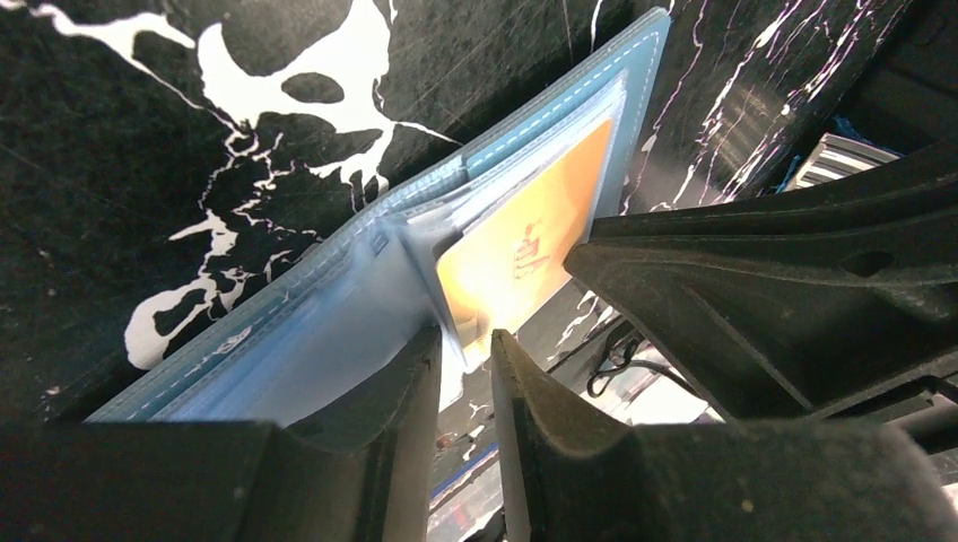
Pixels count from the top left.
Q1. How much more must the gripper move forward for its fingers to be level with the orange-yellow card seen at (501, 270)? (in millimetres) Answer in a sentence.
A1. In the pointing direction, the distance still to close between the jaws and the orange-yellow card seen at (501, 270) is 6 millimetres.

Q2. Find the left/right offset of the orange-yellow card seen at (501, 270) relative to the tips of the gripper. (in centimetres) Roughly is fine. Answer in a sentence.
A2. Measured left/right from the fingertips, the orange-yellow card seen at (501, 270) sits 1 centimetre right.

